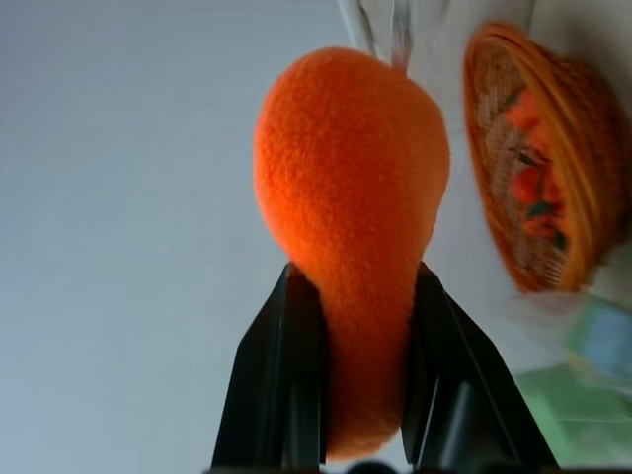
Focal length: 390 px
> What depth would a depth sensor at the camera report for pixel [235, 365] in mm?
63 mm.
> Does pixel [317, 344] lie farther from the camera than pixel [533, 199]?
Nope.
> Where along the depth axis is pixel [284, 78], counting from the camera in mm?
72 mm.
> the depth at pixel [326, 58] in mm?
71 mm.
